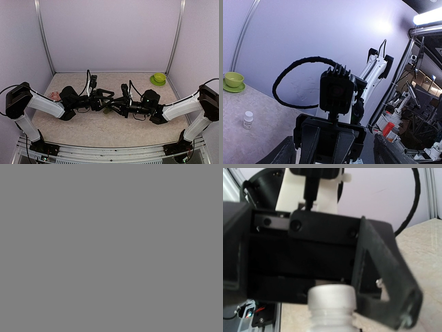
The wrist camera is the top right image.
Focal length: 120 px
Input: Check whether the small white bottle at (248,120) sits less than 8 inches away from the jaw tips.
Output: No
